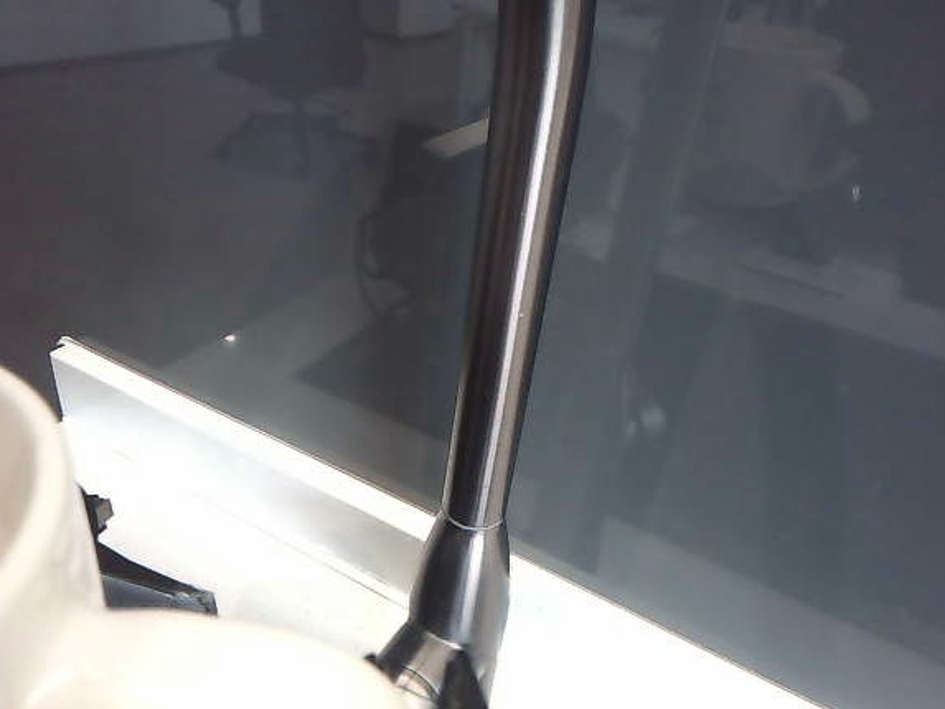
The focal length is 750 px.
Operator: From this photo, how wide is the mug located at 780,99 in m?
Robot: It measures about 0.040 meters.
